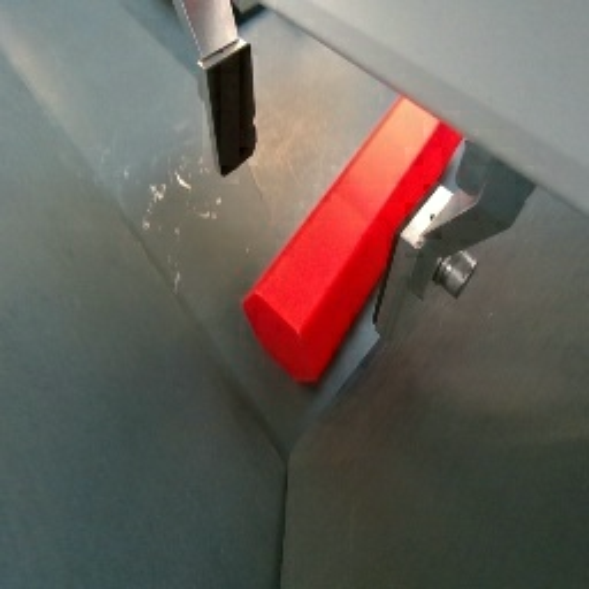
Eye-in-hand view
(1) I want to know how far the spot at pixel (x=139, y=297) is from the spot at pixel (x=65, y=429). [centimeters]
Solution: Best guess: 6.0 cm.
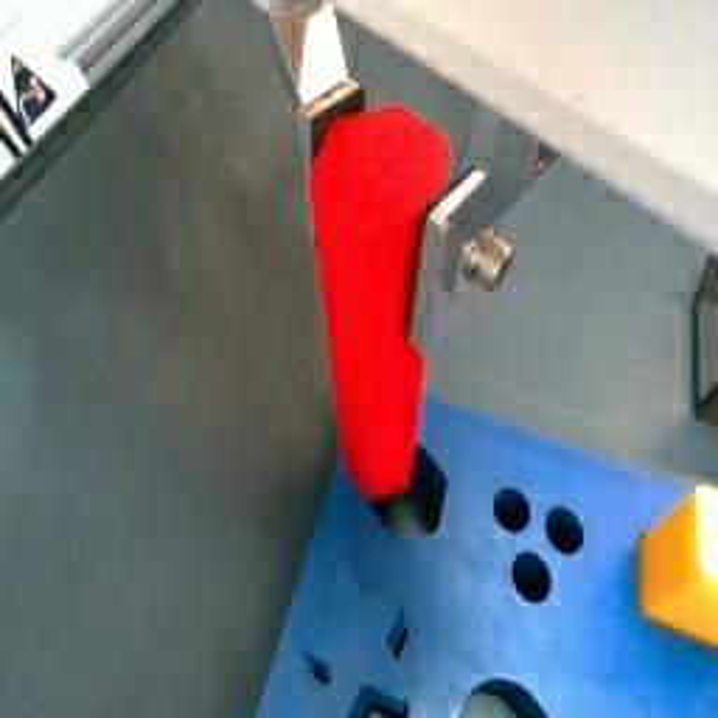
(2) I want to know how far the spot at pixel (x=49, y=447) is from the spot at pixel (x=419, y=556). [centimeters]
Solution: Best guess: 17.6 cm.
